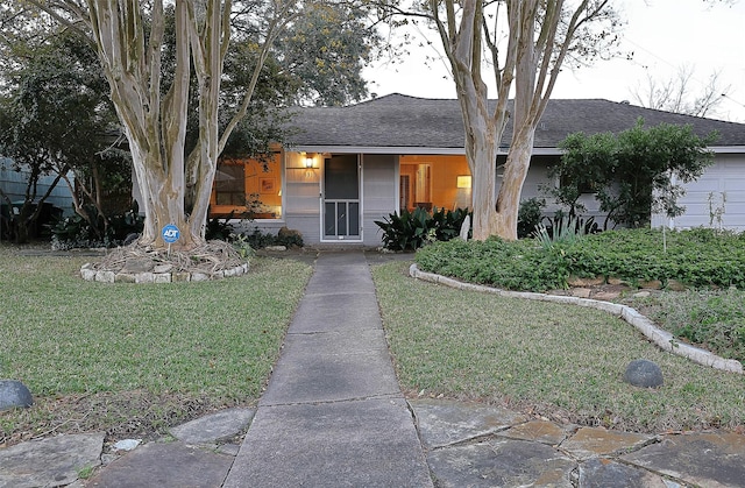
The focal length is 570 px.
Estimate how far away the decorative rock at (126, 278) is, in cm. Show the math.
Edge pixels: (114, 278), (135, 278)
Real span ≈ 30.5 cm
Span in pixels = 135 - 114 = 21 px
Depth = focal length * real span / span in pixels = 570 * 30.5 / 21 = 827.9 cm
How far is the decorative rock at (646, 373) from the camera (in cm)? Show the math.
Edge pixels: (623, 374), (663, 374)
Real span ≈ 26.5 cm
Span in pixels = 663 - 623 = 40 px
Depth = focal length * real span / span in pixels = 570 * 26.5 / 40 = 377.6 cm
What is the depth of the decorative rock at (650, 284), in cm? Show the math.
Edge pixels: (640, 284), (661, 285)
Real span ≈ 25.6 cm
Span in pixels = sqrt((661 - 640)^2 + (285 - 284)^2) = 21 px
Depth = focal length * real span / span in pixels = 570 * 25.6 / 21 = 694.9 cm
